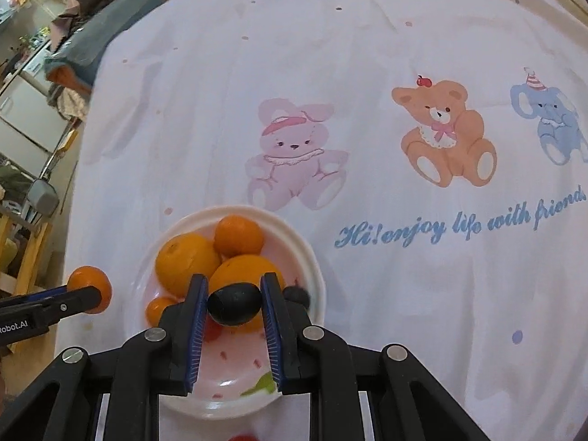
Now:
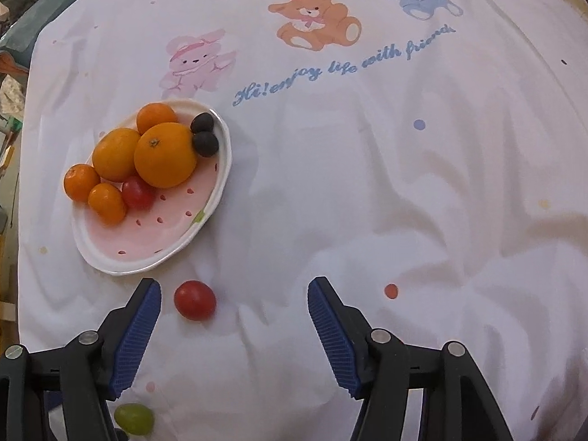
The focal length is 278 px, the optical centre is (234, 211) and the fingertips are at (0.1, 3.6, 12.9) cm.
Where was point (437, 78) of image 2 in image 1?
[555, 269]
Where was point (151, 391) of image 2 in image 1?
out of view
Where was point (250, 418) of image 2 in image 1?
out of view
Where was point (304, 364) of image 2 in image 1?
out of view
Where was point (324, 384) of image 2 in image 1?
out of view
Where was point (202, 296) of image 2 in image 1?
out of view
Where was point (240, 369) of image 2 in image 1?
out of view
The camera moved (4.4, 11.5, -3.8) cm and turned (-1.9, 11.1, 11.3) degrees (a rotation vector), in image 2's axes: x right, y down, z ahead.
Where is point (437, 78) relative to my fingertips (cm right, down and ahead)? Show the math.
In image 1: (555, 269)
Lens distortion: too large to triangulate
Depth by eye ≈ 18.1 cm
Right of the camera ≈ 18.6 cm
Down from the camera ≈ -12.2 cm
Offset = (right, down, depth) - fingertips = (18.6, -12.2, 18.1) - (0.1, 3.6, 12.9) = (18.5, -15.8, 5.2) cm
Is that point where the fingertips would close? no
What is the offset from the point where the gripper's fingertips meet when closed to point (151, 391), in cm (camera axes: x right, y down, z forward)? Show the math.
In image 1: out of view, so can't triangulate
Depth by eye ≈ 18.6 cm
Right of the camera ≈ -6.8 cm
Down from the camera ≈ 14.8 cm
Offset = (right, down, depth) - fingertips = (-6.8, 14.8, 18.6) - (0.1, 3.6, 12.9) = (-6.9, 11.2, 5.7) cm
Is that point where the fingertips would close? no
